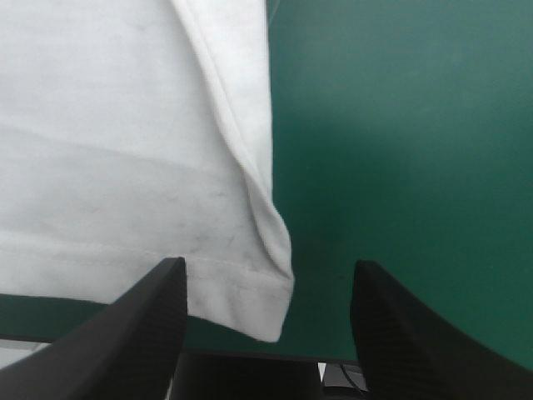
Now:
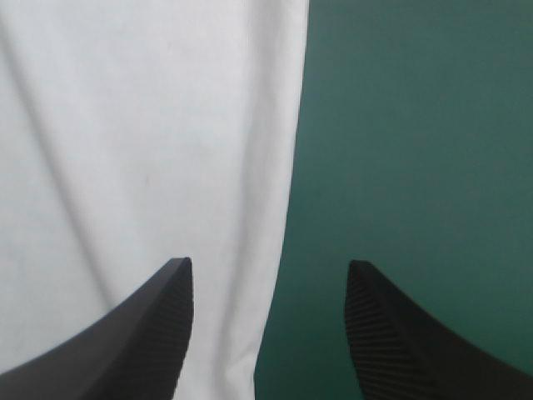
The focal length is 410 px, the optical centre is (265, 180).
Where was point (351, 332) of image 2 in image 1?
on the gripper
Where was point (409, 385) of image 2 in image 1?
on the gripper
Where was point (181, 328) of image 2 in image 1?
on the gripper
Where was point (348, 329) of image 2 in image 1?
on the gripper
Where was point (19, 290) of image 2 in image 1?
out of view
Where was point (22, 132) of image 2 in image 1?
out of view
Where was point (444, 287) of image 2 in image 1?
out of view
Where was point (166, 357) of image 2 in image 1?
on the gripper
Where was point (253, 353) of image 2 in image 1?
out of view
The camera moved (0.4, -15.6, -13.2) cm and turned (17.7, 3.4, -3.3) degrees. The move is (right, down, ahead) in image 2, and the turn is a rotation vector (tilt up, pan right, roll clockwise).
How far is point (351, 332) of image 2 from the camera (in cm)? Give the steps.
In image 1: it moves with the camera, so can't triangulate
Depth ≈ 11.6 cm
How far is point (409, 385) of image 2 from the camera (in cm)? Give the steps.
In image 1: it moves with the camera, so can't triangulate
Depth ≈ 7.5 cm
